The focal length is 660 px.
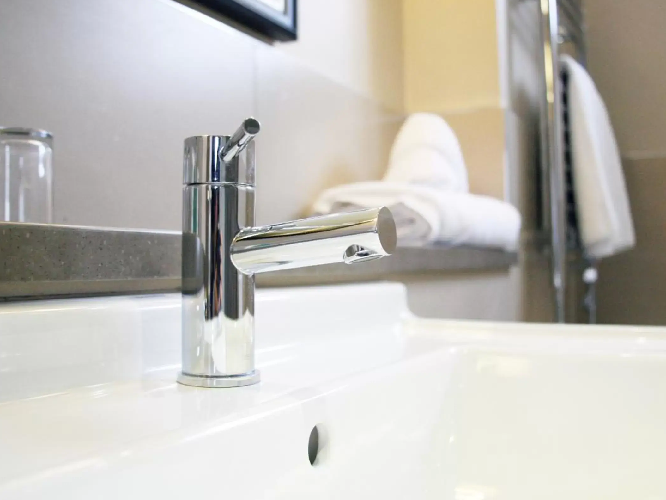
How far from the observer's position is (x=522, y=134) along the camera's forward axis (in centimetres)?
144

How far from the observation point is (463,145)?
1315mm

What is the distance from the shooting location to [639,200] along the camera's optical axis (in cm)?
185

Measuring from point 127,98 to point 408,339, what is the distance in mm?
366

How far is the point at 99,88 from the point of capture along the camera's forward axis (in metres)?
0.62

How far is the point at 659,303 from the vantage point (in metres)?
1.81

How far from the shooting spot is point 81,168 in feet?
1.95

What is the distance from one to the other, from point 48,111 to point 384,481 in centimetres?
41

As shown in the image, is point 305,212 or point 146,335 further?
point 305,212

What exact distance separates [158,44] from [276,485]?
19.5 inches

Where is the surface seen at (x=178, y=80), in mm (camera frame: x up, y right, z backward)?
(181, -165, -704)

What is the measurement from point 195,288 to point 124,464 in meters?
0.15

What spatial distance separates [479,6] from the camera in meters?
1.31

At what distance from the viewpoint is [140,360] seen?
44 centimetres

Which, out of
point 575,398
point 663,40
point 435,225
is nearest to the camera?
point 575,398

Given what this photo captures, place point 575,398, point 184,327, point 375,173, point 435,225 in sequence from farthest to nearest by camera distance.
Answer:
point 375,173 → point 435,225 → point 575,398 → point 184,327

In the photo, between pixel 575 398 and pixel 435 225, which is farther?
pixel 435 225

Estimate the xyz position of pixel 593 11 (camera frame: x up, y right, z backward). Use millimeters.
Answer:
(700, 764, -1912)

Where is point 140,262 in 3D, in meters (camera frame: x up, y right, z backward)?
(-0.01, -0.13, -0.46)

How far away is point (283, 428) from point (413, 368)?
6.8 inches

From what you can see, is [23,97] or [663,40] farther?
[663,40]

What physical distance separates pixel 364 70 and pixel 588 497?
2.85ft

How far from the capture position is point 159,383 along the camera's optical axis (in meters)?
0.42
